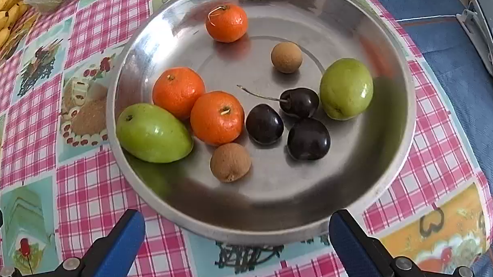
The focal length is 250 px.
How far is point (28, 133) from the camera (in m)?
0.225
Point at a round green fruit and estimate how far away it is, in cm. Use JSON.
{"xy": [348, 82], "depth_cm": 15.3}
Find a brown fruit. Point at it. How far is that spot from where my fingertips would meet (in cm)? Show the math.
Where the fingertips would meet: at (237, 212), depth ~ 12.9 cm
Brown fruit: at (230, 163), depth ~ 15.7 cm
Forward = object depth - fingertip depth = 15.7 - 12.9 = 2.8 cm
Right of the fingertips ~ -0.4 cm
Down from the fingertips ~ -2.5 cm
Straight-line distance = sqrt(forward**2 + right**2 + down**2) = sqrt(2.8**2 + (-0.4)**2 + (-2.5)**2) = 3.8 cm
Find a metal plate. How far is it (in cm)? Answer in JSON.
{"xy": [284, 201], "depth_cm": 16.2}
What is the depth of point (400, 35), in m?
0.200
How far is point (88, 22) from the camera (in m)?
0.271
